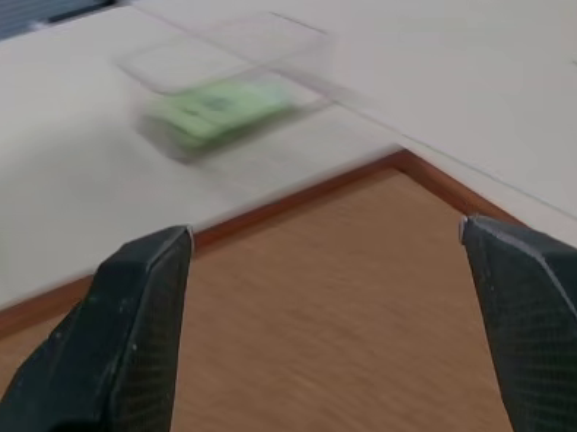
Depth comparison of the spot at pixel x=240, y=207 and the spot at pixel x=138, y=162: the farther is the spot at pixel x=138, y=162.
Depth comparison of the spot at pixel x=291, y=232 and the spot at pixel x=479, y=226: the farther is the spot at pixel x=291, y=232.
Depth comparison of the spot at pixel x=494, y=170 and the spot at pixel x=297, y=329: the farther is the spot at pixel x=494, y=170.
From the lens, the spot at pixel x=379, y=232 is about 31.0cm away.
